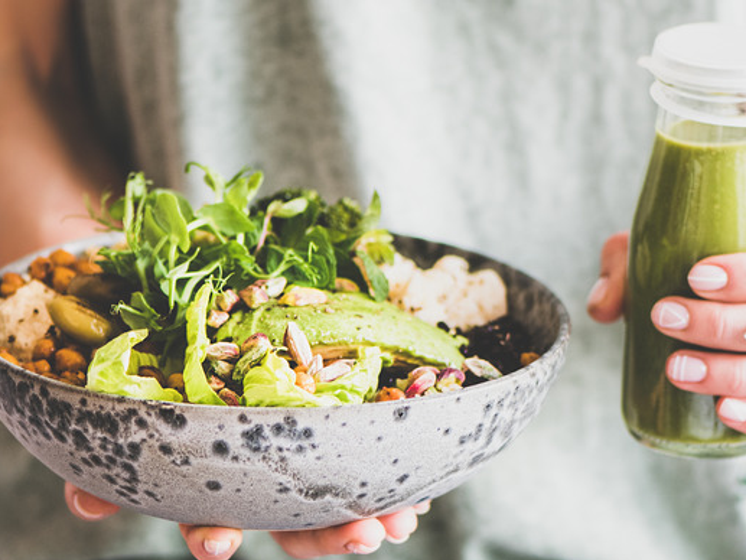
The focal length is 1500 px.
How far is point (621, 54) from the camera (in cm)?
80.4
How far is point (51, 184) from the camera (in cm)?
83.1
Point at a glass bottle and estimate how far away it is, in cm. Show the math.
Location: (706, 205)
Opposite edges: (658, 448), (736, 28)
Apparent size = sqrt((736 - 658)^2 + (448 - 28)^2) = 427 px
Physical size: about 17.6 cm
Distance = focal length * physical size / apparent size = 1500 * 17.6 / 427 = 61.8 cm
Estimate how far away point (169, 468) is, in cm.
52.0
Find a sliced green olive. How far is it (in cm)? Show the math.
Location: (80, 321)
Opposite edges: (49, 303), (110, 338)
Apparent size = sqrt((110 - 49)^2 + (338 - 303)^2) = 70 px
Physical size: about 2.6 cm
Distance = focal length * physical size / apparent size = 1500 * 2.6 / 70 = 55.7 cm
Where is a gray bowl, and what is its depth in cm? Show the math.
Location: (270, 440)
Opposite edges: (19, 440), (534, 414)
Apparent size = sqrt((534 - 19)^2 + (440 - 414)^2) = 516 px
Physical size: about 18.2 cm
Distance = focal length * physical size / apparent size = 1500 * 18.2 / 516 = 52.9 cm
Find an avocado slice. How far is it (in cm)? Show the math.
Location: (351, 329)
Opposite edges: (230, 318), (463, 341)
Apparent size = sqrt((463 - 230)^2 + (341 - 318)^2) = 234 px
Physical size: about 8.9 cm
Distance = focal length * physical size / apparent size = 1500 * 8.9 / 234 = 57.1 cm
